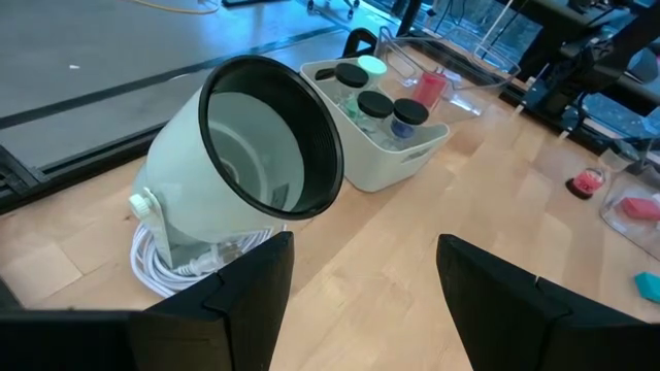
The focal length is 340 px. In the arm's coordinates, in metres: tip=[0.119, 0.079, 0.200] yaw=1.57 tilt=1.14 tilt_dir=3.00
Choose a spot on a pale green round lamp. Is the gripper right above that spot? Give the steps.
Pale green round lamp: at (248, 155)
Where the gripper would land: below the picture
Error right in the picture ≈ -0.053 m
Error up in the picture ≈ 0.167 m
Picture right, in the arm's axes = (cos(yaw), sin(yaw)) = (cos(1.57), sin(1.57)) = (0.001, 1.000)
Picture up, in the arm's axes = (-sin(yaw), cos(yaw)) = (-1.000, 0.001)
Move = error right × picture right + error up × picture up = -0.053 × (0.001, 1.000) + 0.167 × (-1.000, 0.001) = (-0.167, -0.053) m
Target = tip + move = (0.119, 0.079) + (-0.167, -0.053) = (-0.048, 0.026) m
Distance to move = √((-0.167)² + (-0.053)²) = 0.175 m
Lined up (within 0.02 m)? 0.175 ≥ 0.02, so no
